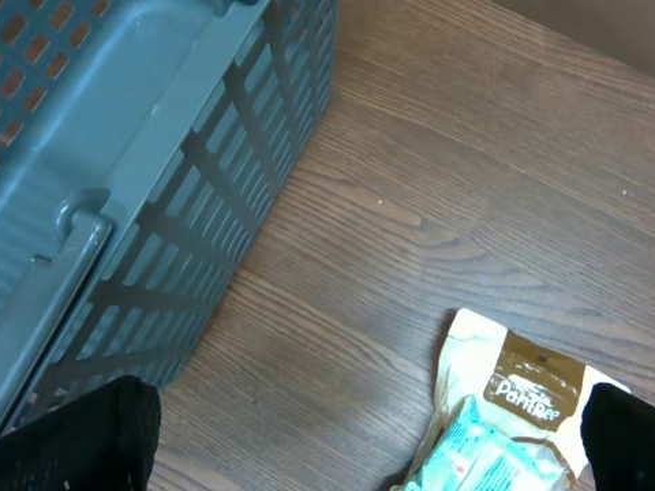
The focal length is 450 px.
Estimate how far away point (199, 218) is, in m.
0.237
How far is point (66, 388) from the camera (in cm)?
18.6
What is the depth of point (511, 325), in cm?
40.4
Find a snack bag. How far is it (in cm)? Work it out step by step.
Location: (515, 388)
Edge pixels: (435, 399), (583, 468)
Size in pixels = √((583 - 435)² + (468 - 399)²) = 163 px
Real size ≈ 12.8 cm
Distance from the camera = focal length × real size / size in pixels = 450 × 12.8 / 163 = 35.3 cm
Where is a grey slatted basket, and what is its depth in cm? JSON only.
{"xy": [126, 109], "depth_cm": 42.0}
